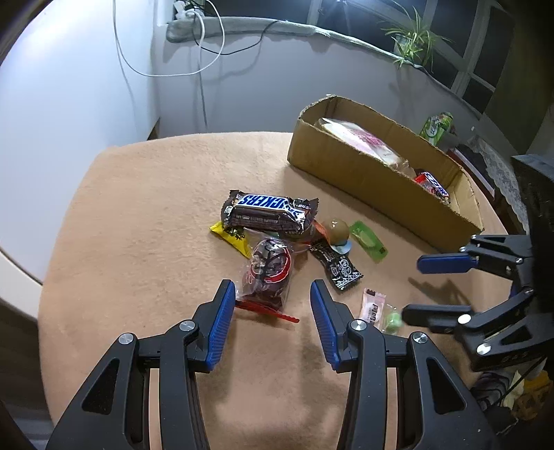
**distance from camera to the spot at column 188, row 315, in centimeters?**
13.5 centimeters

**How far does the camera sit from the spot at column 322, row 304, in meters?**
0.093 meters

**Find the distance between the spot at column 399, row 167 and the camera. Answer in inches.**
9.3 inches

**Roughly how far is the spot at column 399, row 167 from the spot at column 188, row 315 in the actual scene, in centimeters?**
28.6 centimeters

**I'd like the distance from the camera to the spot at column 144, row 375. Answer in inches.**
2.2 inches

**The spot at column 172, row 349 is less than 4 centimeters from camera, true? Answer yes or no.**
no

